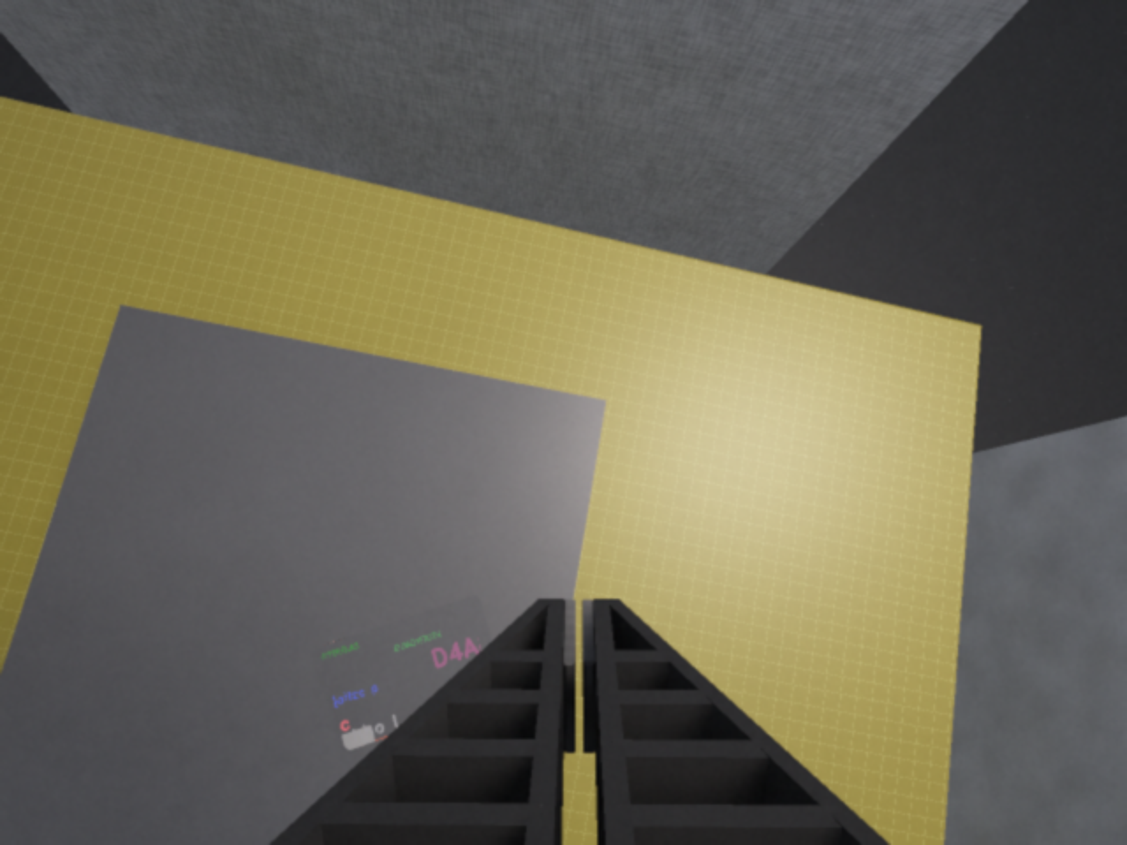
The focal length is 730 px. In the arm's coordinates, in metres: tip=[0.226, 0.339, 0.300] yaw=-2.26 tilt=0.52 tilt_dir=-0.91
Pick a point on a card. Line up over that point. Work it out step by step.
Card: pixel (400, 668)
Going straight down, the gripper lands at: (509, 591)
Gap right in the picture ≈ -0.056 m
Gap up in the picture ≈ -0.039 m
Picture right, in the arm's axes = (cos(yaw), sin(yaw)) = (cos(-2.26), sin(-2.26)) = (-0.636, -0.772)
Picture up, in the arm's axes = (-sin(yaw), cos(yaw)) = (0.772, -0.636)
Move = gap right * picture right + gap up * picture up = -0.056 * (-0.636, -0.772) + (-0.039) * (0.772, -0.636) = (0.006, 0.068) m
Target = tip + move = (0.226, 0.339) + (0.006, 0.068) = (0.232, 0.407) m
Distance to move = sqrt(0.006^2 + 0.068^2) = 0.068 m
Lined up before the move (within 0.02 m)? 0.068 >= 0.02, so no
